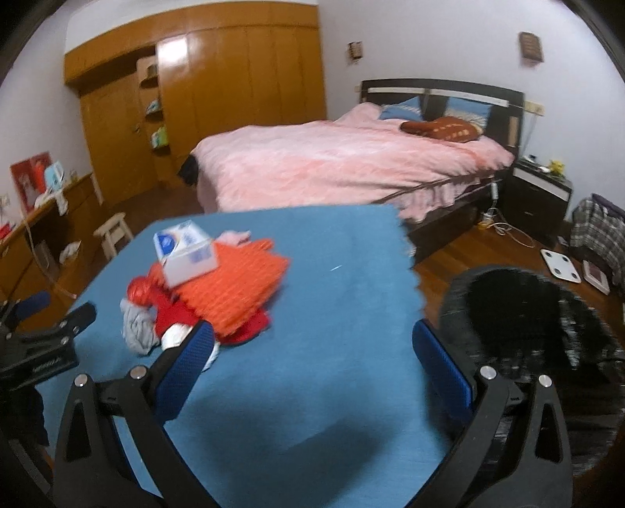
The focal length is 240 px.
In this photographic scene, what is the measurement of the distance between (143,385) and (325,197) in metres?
0.65

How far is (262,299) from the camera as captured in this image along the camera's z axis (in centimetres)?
21.8

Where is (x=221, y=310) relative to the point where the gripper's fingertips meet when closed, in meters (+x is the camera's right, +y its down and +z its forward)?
(-0.079, 0.008, 0.058)

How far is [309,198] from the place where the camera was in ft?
2.10

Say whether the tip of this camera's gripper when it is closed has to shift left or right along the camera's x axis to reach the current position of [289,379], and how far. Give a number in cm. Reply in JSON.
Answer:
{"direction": "left", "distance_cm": 2.3}

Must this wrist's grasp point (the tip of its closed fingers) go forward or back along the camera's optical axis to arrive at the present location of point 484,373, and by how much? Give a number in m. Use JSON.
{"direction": "back", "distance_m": 0.071}

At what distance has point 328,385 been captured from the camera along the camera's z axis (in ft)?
0.62

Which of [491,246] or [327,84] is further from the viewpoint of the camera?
[327,84]

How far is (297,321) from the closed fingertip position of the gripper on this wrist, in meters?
0.13

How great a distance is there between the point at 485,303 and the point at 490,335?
6.2 centimetres

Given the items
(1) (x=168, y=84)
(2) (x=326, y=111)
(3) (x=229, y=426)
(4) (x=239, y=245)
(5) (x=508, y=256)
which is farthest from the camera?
(2) (x=326, y=111)

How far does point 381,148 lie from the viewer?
0.86 meters

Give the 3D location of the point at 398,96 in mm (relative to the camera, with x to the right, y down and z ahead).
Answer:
(881, -1660, 1969)

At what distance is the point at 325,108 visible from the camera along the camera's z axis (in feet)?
10.13

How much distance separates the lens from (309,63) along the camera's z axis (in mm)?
2583

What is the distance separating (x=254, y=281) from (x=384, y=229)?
0.26 metres

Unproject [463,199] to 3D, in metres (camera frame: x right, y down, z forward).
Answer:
(0.786, -0.303, 1.060)

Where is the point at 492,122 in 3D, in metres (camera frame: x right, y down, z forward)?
(1.389, -1.044, 1.243)

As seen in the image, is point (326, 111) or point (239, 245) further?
point (326, 111)

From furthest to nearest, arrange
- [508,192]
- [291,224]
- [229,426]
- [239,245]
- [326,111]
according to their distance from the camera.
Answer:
1. [326,111]
2. [508,192]
3. [291,224]
4. [239,245]
5. [229,426]

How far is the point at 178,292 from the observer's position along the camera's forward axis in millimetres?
201

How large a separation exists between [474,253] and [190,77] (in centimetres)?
326.9

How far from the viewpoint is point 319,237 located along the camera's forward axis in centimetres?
38.7

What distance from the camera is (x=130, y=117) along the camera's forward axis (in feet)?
6.91

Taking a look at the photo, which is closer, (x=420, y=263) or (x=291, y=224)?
(x=291, y=224)

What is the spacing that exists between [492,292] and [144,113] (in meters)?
3.51

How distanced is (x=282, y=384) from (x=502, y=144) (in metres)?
2.08
